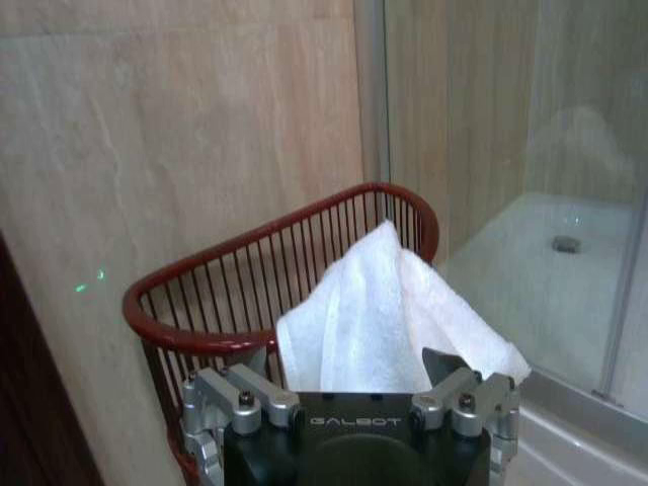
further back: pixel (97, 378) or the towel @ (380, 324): pixel (97, 378)
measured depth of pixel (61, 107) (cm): 32.7
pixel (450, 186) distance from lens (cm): 53.3
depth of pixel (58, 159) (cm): 33.2
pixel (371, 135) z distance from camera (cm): 58.5
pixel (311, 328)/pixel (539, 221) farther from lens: pixel (539, 221)
